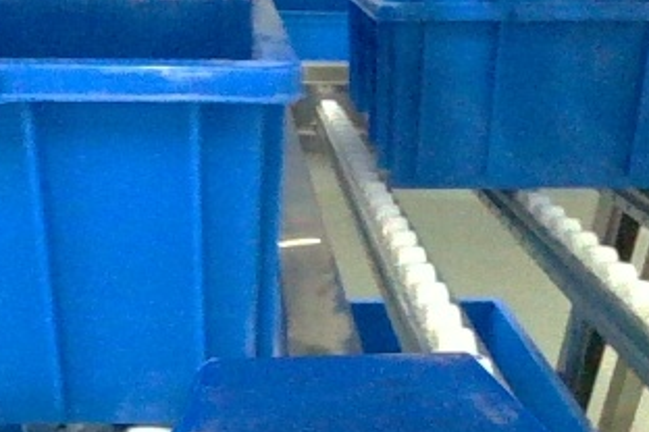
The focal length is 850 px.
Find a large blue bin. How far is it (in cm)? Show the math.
Position in the image: (483, 96)
Edge pixels: (548, 185), (557, 4)
Apparent span = sqrt((557 - 548)**2 + (185 - 4)**2) = 181 px
Actual span ~ 16.8 cm
Distance from the camera = focal length * actual span / apparent span = 850 * 16.8 / 181 = 78.9 cm
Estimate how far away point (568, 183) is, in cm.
82.0
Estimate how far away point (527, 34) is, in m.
0.755
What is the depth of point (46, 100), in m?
0.324
